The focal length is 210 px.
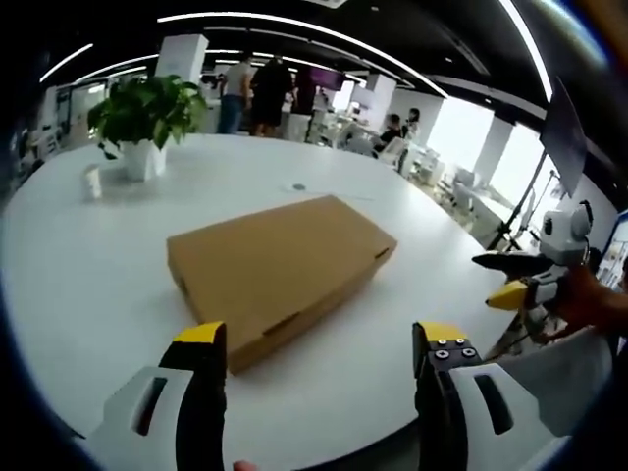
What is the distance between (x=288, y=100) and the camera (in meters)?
2.622

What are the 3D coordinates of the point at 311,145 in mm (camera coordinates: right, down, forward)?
(-53, -492, 1077)

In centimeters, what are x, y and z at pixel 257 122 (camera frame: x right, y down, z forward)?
(-85.5, -151.5, 241.5)

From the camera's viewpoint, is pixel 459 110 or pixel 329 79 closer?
pixel 329 79

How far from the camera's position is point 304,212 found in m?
0.314

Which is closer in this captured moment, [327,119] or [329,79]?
[329,79]

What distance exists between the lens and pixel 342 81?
2.837 m

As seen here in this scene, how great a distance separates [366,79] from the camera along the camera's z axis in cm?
512.8

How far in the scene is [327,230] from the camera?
11.50 inches

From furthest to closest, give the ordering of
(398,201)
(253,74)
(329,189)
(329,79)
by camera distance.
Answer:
(329,79) → (253,74) → (398,201) → (329,189)

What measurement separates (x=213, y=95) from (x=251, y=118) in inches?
102.69

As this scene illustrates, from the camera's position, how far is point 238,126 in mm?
2481

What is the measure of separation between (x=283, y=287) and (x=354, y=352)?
14.4 centimetres

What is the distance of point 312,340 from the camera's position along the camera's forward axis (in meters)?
0.247

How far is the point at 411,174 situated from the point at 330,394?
193.98 inches

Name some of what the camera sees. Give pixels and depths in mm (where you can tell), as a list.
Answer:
- potted plant (146, 114)
- small white cup (93, 182)
- closed cardboard shoe box (280, 265): 216 mm
- white table (88, 275)

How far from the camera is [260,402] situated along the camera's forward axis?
0.536 ft

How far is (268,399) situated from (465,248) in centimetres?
72.1
